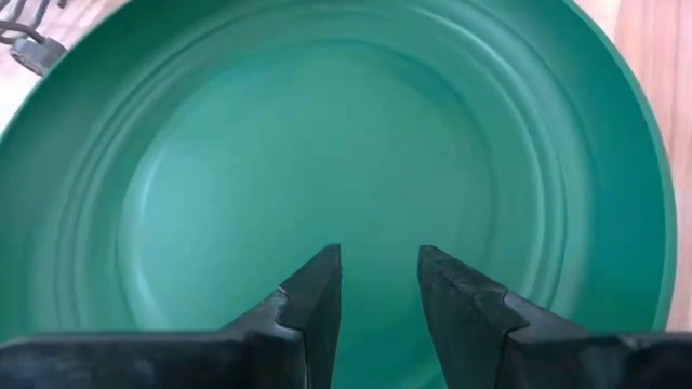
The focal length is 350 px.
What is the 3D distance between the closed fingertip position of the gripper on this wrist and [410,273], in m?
0.029

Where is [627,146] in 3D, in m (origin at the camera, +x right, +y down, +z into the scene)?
(0.092, -0.017, 0.115)

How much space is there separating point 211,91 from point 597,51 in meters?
0.172

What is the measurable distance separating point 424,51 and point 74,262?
0.618 ft

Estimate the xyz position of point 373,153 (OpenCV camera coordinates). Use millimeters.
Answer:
(11, -20, 155)

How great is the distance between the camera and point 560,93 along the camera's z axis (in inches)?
5.23

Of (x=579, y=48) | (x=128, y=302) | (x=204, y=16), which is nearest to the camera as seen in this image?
(x=579, y=48)

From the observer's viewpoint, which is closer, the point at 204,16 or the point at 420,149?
the point at 420,149

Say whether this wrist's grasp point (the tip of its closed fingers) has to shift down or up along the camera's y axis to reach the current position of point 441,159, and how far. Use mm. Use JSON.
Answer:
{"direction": "up", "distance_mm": 36}

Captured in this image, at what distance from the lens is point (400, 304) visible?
130 millimetres

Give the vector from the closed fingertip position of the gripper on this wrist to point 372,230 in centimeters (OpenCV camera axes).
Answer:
(-0.1, -0.6, 3.3)

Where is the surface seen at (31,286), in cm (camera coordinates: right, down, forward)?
(-13.8, 3.8, 15.0)

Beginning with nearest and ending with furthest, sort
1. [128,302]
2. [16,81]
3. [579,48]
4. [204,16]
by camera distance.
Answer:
[579,48] < [128,302] < [204,16] < [16,81]

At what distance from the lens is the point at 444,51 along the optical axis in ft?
0.518

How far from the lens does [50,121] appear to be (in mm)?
166

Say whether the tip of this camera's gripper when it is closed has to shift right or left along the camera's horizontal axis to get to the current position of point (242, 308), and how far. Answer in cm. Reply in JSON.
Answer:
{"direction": "left", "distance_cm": 5.4}

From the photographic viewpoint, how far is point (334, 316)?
0.087m

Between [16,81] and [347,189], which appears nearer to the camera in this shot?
[347,189]

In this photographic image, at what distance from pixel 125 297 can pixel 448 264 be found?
14.4cm

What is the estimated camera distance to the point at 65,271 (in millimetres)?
157

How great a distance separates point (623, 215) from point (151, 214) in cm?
19.2

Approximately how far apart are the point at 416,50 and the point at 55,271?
0.633 feet

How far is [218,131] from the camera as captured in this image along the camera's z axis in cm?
17.5

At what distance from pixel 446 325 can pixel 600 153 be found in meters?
0.088

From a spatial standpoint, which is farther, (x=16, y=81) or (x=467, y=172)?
(x=16, y=81)

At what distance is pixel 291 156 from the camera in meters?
0.163

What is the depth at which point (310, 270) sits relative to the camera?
0.280 feet
